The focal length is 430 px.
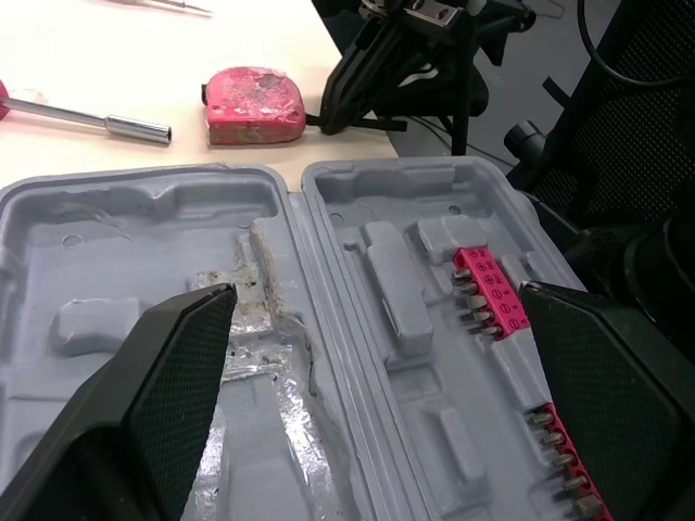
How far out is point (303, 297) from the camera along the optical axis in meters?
0.180

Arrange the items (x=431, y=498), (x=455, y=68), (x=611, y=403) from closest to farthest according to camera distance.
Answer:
1. (x=611, y=403)
2. (x=431, y=498)
3. (x=455, y=68)

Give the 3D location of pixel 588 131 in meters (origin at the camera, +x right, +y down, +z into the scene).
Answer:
(0.276, -0.148, 0.472)

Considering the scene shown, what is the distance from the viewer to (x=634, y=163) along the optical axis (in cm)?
43.7

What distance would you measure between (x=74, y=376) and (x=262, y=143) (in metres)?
0.162

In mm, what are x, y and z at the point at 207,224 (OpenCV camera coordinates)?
(-63, -18, 199)

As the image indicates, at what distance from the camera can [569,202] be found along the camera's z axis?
1.713 feet

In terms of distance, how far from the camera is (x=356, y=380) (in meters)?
0.159

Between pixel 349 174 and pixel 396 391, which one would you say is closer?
pixel 396 391

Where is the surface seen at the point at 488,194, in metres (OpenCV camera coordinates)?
(0.083, -0.039, 0.244)

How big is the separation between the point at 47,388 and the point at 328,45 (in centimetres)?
31.4

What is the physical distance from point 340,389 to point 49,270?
4.91 inches

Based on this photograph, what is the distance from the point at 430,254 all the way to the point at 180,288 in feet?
0.370

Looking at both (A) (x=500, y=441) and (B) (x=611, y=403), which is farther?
(A) (x=500, y=441)

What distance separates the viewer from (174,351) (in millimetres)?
68

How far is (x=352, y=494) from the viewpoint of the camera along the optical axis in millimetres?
139

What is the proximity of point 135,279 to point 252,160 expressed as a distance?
102 mm

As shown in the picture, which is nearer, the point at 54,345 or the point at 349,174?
the point at 54,345

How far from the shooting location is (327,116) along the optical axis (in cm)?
27.0

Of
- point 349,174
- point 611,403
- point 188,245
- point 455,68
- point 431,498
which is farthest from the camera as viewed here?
point 455,68

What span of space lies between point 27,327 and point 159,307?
11.1cm

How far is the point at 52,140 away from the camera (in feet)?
0.750

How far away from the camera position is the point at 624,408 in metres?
0.065
